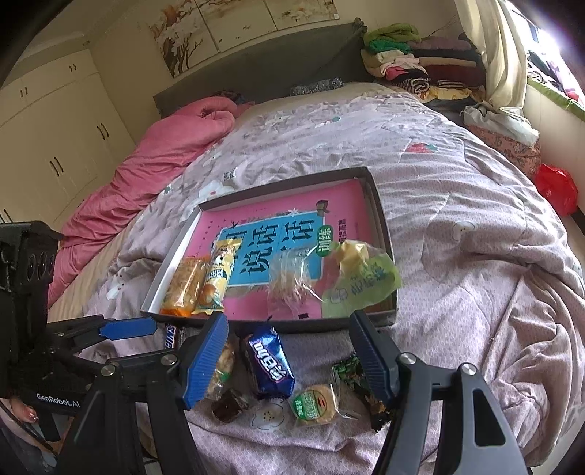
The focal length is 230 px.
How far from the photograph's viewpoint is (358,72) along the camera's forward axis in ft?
4.342

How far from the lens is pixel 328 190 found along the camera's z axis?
12.64 inches

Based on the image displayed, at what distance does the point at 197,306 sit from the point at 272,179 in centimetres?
29.7

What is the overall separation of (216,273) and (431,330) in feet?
0.749

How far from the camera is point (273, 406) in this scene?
16.3 cm

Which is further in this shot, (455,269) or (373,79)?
(373,79)

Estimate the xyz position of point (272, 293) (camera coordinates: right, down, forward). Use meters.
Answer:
(-0.016, 0.035, 0.204)

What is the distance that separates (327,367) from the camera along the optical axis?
169mm

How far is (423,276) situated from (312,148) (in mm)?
412

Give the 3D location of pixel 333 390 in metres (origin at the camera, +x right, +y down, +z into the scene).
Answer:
(0.033, 0.102, 0.146)

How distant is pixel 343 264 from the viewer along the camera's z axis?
19.7cm

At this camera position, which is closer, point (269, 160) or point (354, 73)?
point (269, 160)

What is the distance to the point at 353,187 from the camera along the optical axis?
29.8 cm

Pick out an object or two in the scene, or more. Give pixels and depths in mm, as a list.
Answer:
- small brown square (229, 404): 159 mm
- blue Oreo pack (271, 362): 155 mm
- dark green wrapper (353, 373): 146 mm
- round green-labelled biscuit (316, 404): 140 mm

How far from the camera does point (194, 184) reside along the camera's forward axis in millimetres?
548

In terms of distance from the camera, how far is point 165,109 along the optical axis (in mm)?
1710

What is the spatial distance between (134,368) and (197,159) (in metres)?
0.858

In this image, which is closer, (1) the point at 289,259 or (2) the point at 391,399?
(2) the point at 391,399
